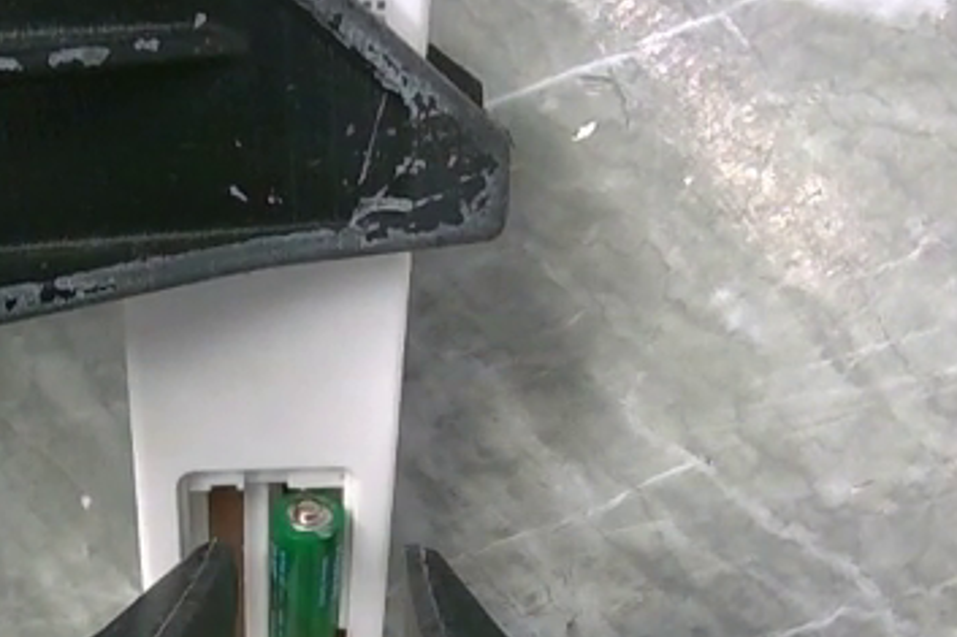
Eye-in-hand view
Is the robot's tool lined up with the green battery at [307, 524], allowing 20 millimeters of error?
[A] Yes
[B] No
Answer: A
